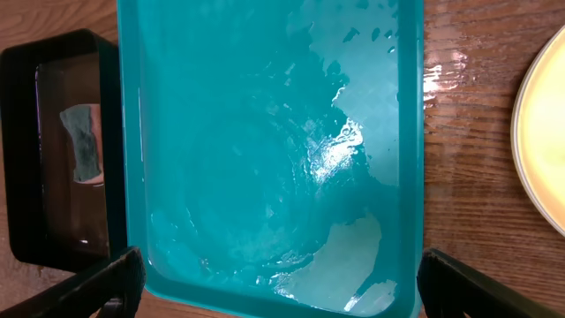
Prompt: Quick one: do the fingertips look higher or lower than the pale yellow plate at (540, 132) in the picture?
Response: lower

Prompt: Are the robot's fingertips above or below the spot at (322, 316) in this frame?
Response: above

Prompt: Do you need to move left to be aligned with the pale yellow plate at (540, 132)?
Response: nope

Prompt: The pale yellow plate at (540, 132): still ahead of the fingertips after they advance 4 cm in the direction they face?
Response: yep

